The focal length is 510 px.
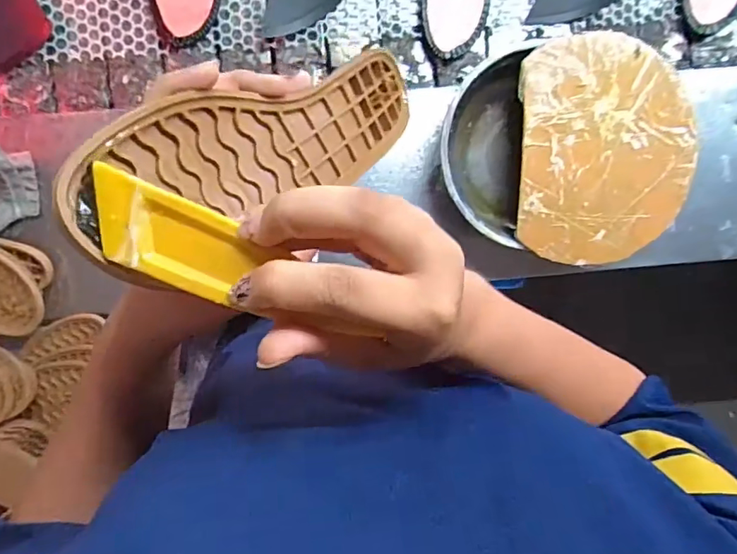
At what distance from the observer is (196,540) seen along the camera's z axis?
19.5 cm

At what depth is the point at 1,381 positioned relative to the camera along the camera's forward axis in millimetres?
554

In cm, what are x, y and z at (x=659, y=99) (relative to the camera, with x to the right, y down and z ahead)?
(31.9, -19.4, 56.3)

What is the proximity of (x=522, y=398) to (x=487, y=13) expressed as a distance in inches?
20.93

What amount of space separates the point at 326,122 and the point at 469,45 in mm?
424

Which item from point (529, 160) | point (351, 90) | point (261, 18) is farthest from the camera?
point (261, 18)

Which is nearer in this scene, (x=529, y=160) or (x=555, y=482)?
(x=555, y=482)

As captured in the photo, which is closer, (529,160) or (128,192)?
(128,192)

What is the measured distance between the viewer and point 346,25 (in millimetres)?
623

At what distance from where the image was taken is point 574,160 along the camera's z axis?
561mm

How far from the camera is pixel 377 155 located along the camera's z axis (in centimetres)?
32.8

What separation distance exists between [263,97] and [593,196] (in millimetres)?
428

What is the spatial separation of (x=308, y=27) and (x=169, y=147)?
0.457 metres

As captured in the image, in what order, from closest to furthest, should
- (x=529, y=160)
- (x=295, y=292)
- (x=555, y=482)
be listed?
(x=295, y=292)
(x=555, y=482)
(x=529, y=160)

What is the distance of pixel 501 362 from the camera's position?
11.63 inches

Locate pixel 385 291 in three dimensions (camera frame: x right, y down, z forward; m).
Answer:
(0.006, 0.005, 0.187)

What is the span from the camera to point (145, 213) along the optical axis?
0.199m

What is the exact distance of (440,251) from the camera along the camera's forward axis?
0.202 meters

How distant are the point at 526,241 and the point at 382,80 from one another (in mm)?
302

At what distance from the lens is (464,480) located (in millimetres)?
223

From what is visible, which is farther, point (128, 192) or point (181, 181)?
point (181, 181)

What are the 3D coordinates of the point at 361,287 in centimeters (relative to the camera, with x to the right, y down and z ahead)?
(-0.2, 0.4, 18.4)

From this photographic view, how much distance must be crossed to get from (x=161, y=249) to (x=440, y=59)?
1.739 ft
